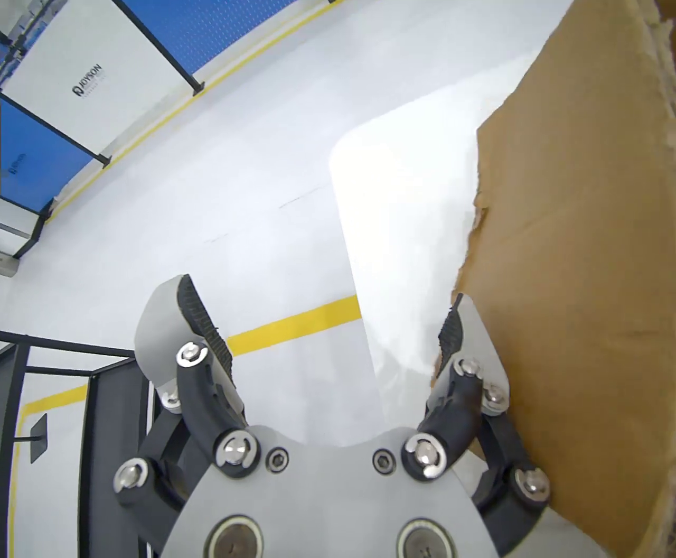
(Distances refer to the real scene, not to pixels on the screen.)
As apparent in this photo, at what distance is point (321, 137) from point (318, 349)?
1.110 metres

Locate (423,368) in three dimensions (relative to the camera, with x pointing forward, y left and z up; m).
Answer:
(0.200, -0.076, -0.065)

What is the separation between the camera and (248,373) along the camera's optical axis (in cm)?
109.2

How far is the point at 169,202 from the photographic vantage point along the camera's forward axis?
1748mm

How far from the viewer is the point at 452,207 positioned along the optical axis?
0.236 meters

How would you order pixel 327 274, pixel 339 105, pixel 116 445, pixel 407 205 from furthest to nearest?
1. pixel 339 105
2. pixel 327 274
3. pixel 116 445
4. pixel 407 205

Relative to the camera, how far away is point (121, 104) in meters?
2.237

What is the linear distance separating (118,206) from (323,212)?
2.000 metres

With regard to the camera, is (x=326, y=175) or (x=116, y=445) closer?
(x=116, y=445)

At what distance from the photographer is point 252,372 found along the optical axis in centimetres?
108.9

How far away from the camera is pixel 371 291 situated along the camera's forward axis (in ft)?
0.785

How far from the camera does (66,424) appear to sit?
142.7cm

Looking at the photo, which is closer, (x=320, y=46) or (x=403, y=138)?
(x=403, y=138)

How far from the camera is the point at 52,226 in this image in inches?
103.24

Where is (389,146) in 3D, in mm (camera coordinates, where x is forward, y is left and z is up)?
(292, -71, 163)

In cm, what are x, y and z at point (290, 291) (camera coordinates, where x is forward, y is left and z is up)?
(113.8, 17.0, -2.9)

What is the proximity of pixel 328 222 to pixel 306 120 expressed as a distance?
28.99 inches

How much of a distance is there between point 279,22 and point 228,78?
64.0 centimetres

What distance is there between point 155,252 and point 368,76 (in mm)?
1666

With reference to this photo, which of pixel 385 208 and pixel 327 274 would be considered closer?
pixel 385 208

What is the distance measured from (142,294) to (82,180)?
239.0 centimetres

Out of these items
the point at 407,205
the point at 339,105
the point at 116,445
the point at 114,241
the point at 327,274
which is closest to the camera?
the point at 407,205

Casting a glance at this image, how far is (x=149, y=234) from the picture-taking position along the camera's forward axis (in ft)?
5.602
